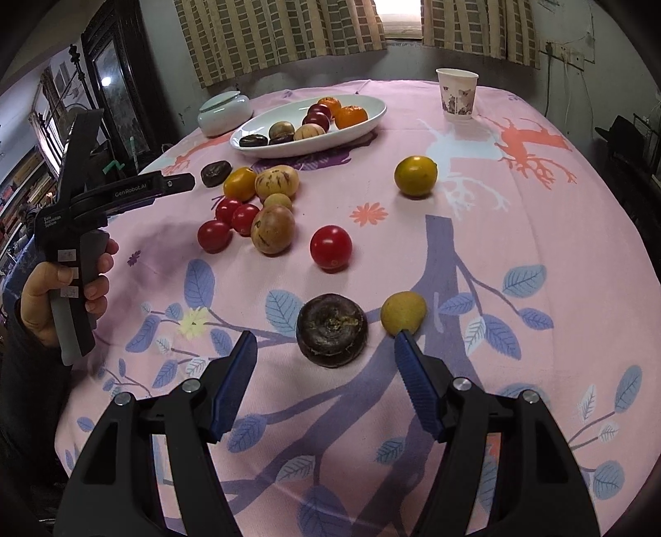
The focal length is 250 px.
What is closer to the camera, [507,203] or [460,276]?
[460,276]

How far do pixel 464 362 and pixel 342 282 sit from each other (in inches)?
3.89

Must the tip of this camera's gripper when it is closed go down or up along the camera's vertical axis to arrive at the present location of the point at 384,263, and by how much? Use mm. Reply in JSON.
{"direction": "up", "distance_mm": 41}

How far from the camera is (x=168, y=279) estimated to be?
221mm

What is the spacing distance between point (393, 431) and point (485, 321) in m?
0.09

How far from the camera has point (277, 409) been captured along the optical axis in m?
0.13

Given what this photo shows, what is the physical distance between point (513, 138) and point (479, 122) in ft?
0.24

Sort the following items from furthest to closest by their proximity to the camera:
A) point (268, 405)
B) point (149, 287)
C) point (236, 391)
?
point (149, 287) > point (268, 405) > point (236, 391)

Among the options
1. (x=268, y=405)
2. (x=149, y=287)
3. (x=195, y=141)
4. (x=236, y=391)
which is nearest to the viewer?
(x=236, y=391)

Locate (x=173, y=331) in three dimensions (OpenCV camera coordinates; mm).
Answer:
(-124, 49, 173)

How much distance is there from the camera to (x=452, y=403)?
0.07 meters

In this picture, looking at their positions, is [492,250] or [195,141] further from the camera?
[195,141]

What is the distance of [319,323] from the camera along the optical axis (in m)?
0.14

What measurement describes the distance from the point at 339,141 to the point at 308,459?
318 mm

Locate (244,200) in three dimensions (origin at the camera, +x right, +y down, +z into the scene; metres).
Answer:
(-0.092, -0.078, 0.266)

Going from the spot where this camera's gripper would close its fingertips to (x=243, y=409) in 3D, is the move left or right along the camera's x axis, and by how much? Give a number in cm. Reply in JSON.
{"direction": "left", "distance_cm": 5.2}

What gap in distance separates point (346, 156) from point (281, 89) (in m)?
1.04

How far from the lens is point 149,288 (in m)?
0.22

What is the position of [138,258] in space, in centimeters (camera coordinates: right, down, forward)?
(-24.1, -1.5, 25.9)

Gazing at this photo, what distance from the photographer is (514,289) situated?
0.14 meters

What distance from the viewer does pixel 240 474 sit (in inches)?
4.09

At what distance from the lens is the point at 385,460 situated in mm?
101

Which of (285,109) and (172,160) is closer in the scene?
(285,109)

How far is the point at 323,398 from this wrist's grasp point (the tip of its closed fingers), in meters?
0.04

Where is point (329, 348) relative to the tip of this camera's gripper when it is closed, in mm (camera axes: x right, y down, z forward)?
(0, 6, 2)

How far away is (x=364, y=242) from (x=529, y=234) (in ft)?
0.48

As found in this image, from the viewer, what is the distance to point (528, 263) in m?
0.15
